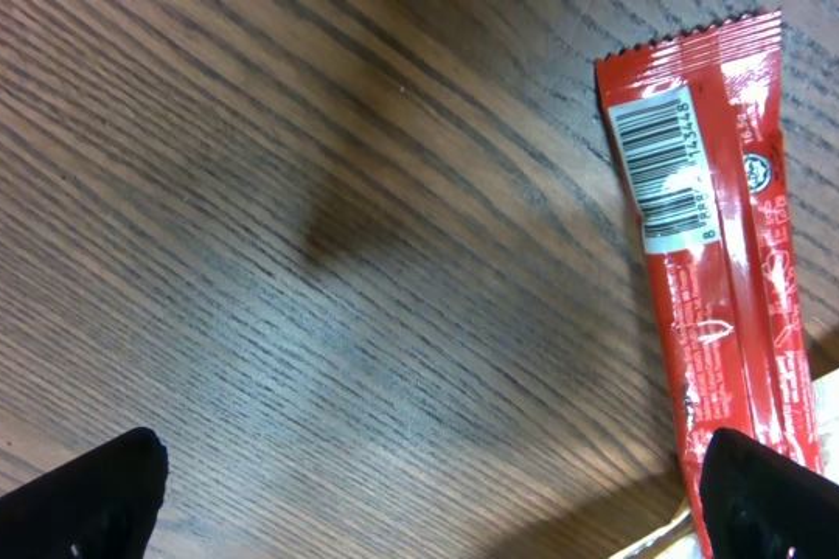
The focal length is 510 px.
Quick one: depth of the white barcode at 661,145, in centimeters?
~10.4cm.
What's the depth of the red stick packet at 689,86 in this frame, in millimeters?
~100mm.
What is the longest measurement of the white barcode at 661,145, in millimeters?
~33mm.
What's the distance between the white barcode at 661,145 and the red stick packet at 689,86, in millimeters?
~12mm.
